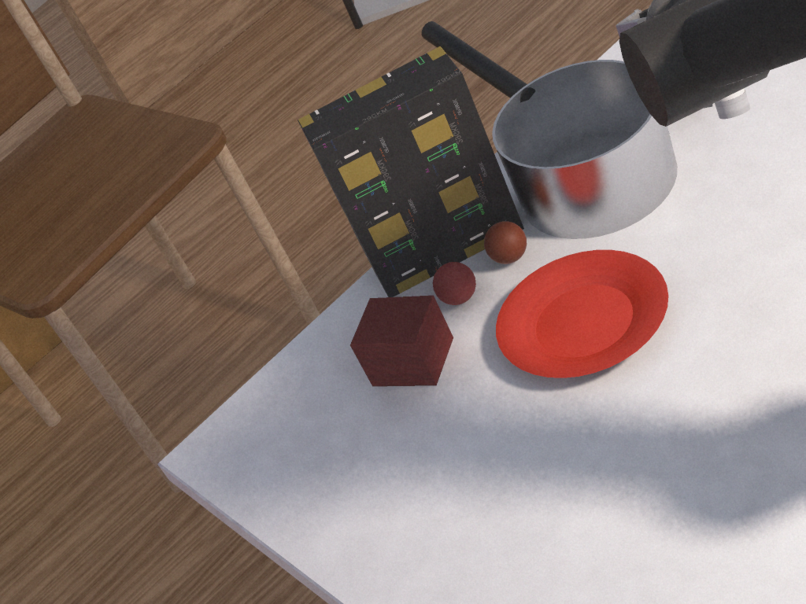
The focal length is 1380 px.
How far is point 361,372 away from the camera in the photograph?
1.353 metres

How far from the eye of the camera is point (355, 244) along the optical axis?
2.639 metres

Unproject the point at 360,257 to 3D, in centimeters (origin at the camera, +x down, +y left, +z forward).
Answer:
(-8.4, 7.9, 260.3)

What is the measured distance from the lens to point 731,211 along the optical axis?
1.330 metres

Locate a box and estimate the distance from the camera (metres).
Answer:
[412, 170], 1.337 metres

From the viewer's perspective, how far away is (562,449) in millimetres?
1191

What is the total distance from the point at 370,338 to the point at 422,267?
14.5 cm

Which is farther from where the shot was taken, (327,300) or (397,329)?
(327,300)

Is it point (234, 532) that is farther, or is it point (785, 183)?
point (234, 532)

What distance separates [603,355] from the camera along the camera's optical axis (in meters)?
1.239

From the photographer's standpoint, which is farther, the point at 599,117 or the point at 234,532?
the point at 234,532

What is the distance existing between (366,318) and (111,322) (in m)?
1.528

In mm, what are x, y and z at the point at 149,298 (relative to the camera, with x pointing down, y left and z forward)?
(-7, 504, 2752)

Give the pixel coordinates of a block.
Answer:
(402,341)

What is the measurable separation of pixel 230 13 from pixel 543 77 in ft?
6.816

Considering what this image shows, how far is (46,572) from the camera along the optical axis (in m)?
2.295

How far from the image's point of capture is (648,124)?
4.328 ft

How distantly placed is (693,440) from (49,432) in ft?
5.508

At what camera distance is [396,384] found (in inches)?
51.89
